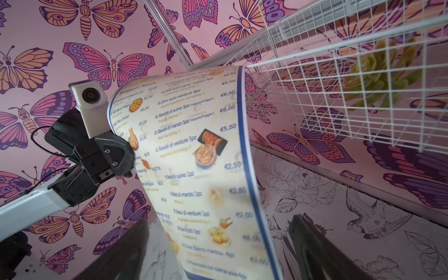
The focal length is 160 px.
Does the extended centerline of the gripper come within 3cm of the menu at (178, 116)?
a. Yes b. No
b.
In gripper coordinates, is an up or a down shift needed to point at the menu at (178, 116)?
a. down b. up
b.
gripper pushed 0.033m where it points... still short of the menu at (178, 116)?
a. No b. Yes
b.
